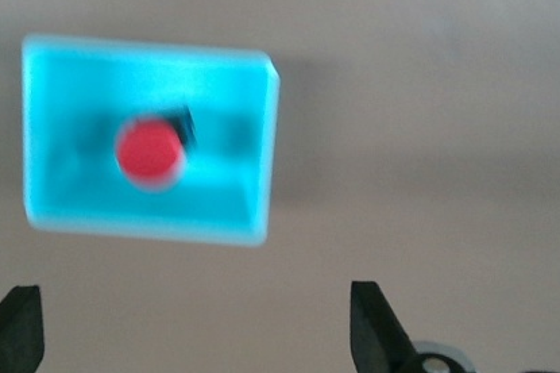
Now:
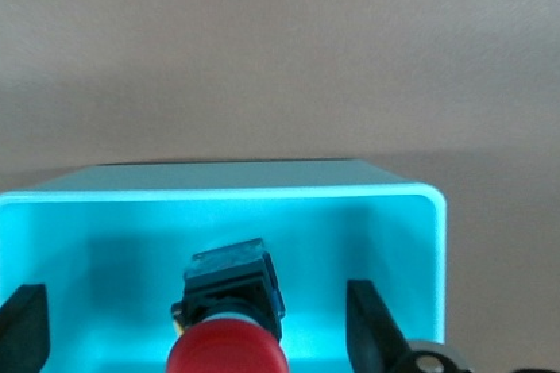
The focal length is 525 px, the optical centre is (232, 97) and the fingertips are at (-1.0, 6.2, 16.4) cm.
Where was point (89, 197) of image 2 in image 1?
[85, 55]
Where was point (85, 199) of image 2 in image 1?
[83, 56]
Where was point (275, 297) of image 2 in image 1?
[188, 131]
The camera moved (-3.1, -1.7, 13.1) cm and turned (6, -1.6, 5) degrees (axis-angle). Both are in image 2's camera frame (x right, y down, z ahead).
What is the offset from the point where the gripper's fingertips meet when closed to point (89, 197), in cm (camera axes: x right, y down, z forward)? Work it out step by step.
In image 1: (85, 55)
Lens distortion: small
With the camera's turn undone = (85, 55) rotated by (-6, 1.6, -5) degrees = (100, 122)
Parallax in y = 122 − 197 = -75 px
Pixels from centre = 122 − 97 = 25 px
Depth = (focal length × move down − pixels from centre × move ahead) ÷ parallax = (525 × (-1.7) − 25 × 13.1) ÷ (-75) = (-892.5 − 327.5) ÷ (-75) = -1220 ÷ (-75) = 16.3 cm
Right of the camera = (x − centre x) × depth ÷ focal length = (89 − 232) × 16.3 ÷ 525 = -4.4 cm
Down from the camera = (y − centre y) × depth ÷ focal length = (197 − 97) × 16.3 ÷ 525 = 3.1 cm
Offset = (right, down, depth) − fingertips = (-4.4, 3.1, 16.3) − (-1.0, 6.2, 16.4) = (-3.4, -3.1, -0.1) cm
Would the fingertips close on that exact spot? no
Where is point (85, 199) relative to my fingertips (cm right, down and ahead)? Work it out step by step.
In image 1: (83, 56)
Lens distortion: small
With the camera's turn undone = (83, 56) rotated by (-6, 1.6, -5) degrees = (98, 123)
Parallax in y = 123 − 199 = -76 px
Pixels from centre = 123 − 97 = 26 px
Depth = (focal length × move down − pixels from centre × move ahead) ÷ parallax = (525 × (-1.7) − 26 × 13.1) ÷ (-76) = (-892.5 − 340.6) ÷ (-76) = -1233.1 ÷ (-76) = 16.2 cm
Right of the camera = (x − centre x) × depth ÷ focal length = (85 − 232) × 16.2 ÷ 525 = -4.5 cm
Down from the camera = (y − centre y) × depth ÷ focal length = (199 − 97) × 16.2 ÷ 525 = 3.1 cm
Offset = (right, down, depth) − fingertips = (-4.5, 3.1, 16.2) − (-1.0, 6.2, 16.4) = (-3.5, -3.1, -0.2) cm
Would the fingertips close on that exact spot? no
